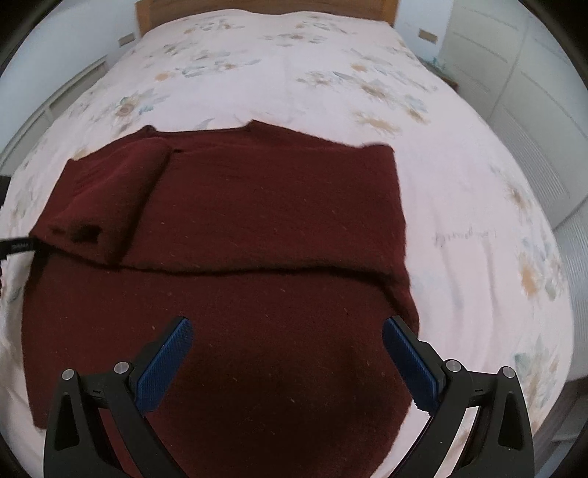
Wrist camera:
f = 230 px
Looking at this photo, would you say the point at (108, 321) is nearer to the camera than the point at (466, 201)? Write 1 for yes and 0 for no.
1
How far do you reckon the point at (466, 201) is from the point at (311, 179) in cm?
23.2 centimeters.
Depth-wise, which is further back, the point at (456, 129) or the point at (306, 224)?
The point at (456, 129).
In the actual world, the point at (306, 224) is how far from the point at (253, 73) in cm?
43.9 centimeters.
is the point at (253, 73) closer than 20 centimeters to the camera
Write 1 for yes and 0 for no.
0
